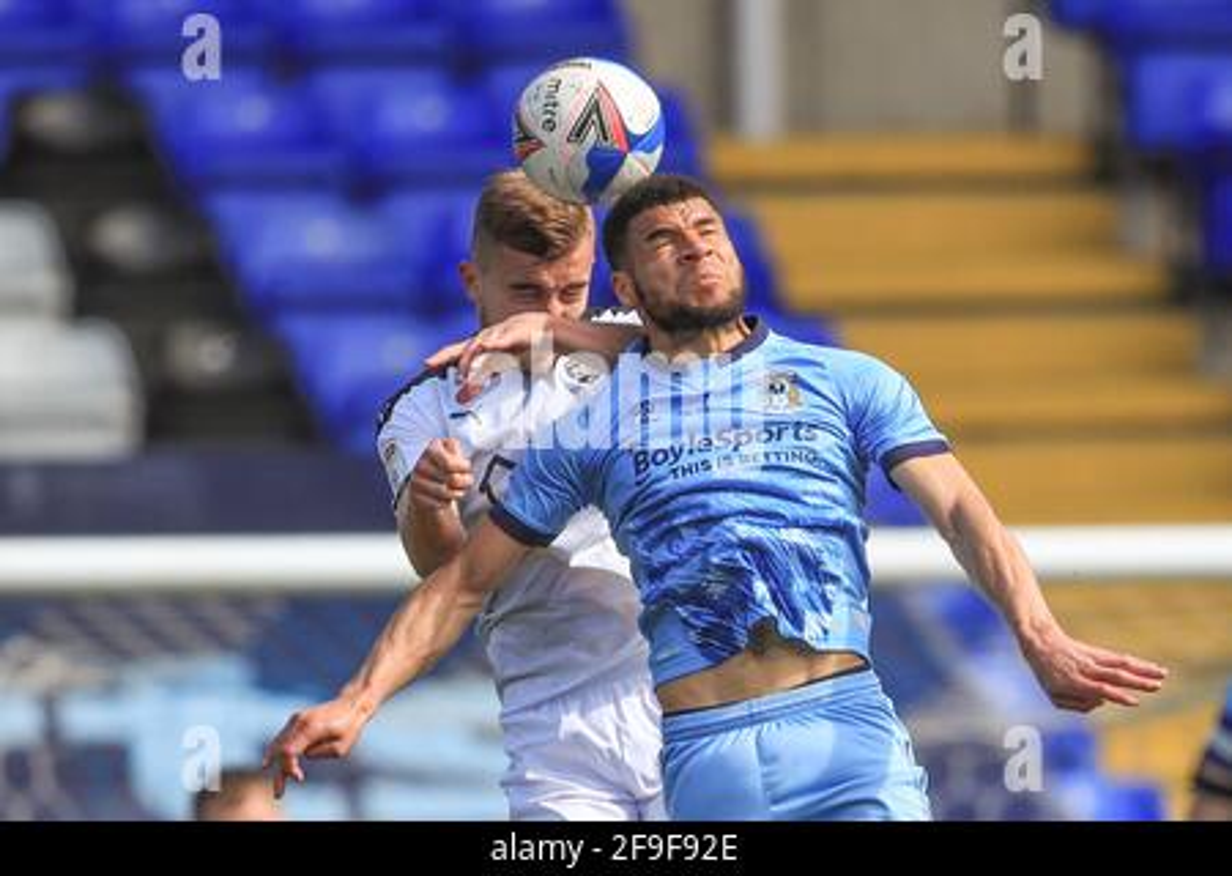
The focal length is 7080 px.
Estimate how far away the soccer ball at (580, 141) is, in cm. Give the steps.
Endpoints: (512, 133), (666, 133)
Physical size ≈ 20.6 cm
Apparent size = 666 − 512 = 154 px
Distance = focal length × physical size ÷ apparent size = 7080 × 20.6 ÷ 154 = 947.1 cm
